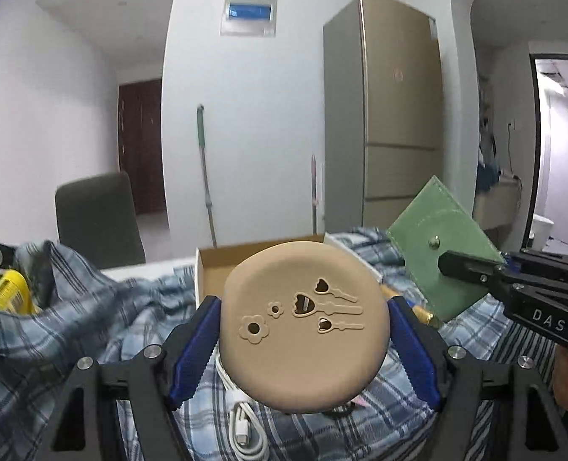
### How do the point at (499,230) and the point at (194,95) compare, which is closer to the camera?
The point at (194,95)

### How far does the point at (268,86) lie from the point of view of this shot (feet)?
Around 4.4 feet

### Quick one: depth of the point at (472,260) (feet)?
Around 0.5 feet

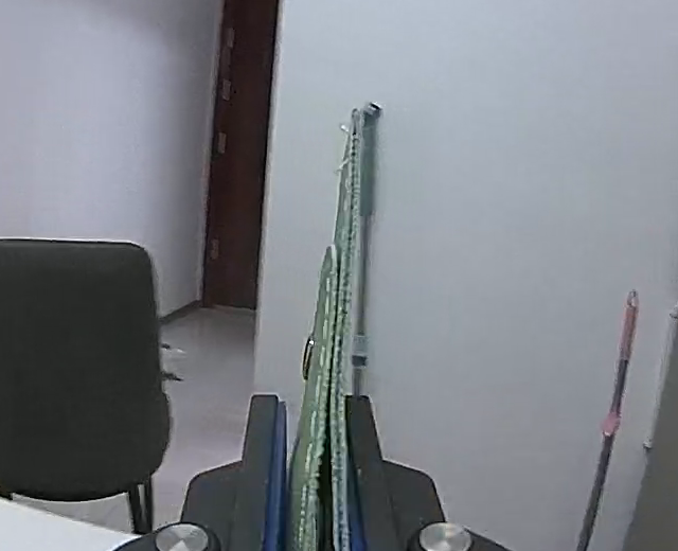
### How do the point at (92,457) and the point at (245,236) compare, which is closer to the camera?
The point at (92,457)

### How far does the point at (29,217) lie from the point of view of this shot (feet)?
Around 8.2 feet

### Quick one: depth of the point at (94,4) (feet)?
Around 8.8 feet

